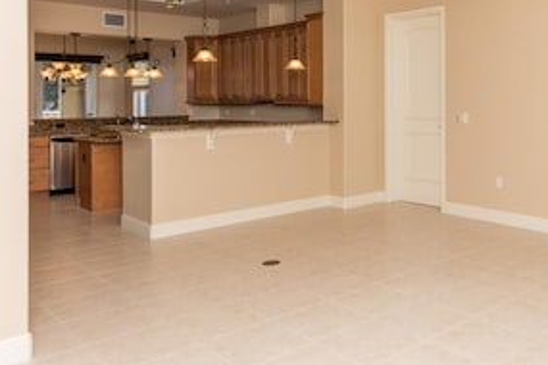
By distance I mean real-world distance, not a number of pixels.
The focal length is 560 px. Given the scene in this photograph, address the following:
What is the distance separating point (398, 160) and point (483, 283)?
10.3 ft

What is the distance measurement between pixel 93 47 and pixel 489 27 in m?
8.07

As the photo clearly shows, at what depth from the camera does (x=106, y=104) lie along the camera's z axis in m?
11.3

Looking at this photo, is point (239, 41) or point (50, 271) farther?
point (239, 41)

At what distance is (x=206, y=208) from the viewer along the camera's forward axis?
599cm

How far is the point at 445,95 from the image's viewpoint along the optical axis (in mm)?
5901

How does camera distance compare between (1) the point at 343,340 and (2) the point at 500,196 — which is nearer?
(1) the point at 343,340

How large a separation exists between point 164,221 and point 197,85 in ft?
15.4

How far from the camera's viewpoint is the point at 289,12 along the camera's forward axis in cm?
845

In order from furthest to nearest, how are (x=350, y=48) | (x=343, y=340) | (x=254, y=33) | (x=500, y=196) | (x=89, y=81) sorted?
(x=89, y=81), (x=254, y=33), (x=350, y=48), (x=500, y=196), (x=343, y=340)

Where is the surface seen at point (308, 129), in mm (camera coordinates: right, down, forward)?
(420, -625, 6546)

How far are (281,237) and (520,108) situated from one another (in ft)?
8.54

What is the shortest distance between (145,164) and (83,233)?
0.97 m

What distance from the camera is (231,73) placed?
910cm

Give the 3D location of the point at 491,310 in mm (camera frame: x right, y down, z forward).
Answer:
(1315, 776, 3325)

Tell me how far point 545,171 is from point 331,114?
2667 mm

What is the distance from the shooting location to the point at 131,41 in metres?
10.4

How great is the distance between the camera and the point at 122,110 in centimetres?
1156

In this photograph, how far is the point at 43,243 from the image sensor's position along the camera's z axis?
5.85m

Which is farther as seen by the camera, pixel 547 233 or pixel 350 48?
pixel 350 48

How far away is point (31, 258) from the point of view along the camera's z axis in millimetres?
5280

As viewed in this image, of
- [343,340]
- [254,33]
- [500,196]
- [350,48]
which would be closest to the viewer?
[343,340]

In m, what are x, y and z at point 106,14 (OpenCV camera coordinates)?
(-2.57, -2.71, 9.40)
